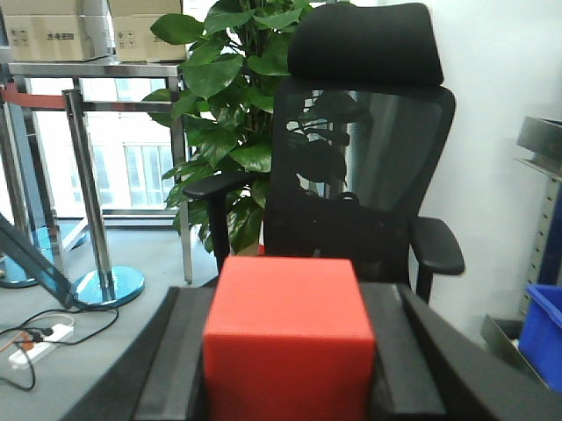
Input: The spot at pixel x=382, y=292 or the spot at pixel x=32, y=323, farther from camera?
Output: the spot at pixel x=32, y=323
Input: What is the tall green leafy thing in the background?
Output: A potted-style leafy plant
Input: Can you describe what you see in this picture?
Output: A red block is held up close between dark gripper fingers, with a black mesh office chair, a leafy green plant, metal stands and cardboard boxes behind it.
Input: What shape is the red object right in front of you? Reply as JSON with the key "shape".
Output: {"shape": "block with rounded edges"}
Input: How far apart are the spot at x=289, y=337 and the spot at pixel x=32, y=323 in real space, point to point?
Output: 75.9 in
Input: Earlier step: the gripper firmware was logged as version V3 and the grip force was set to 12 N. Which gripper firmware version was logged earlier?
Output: The gripper firmware was logged as version V3.
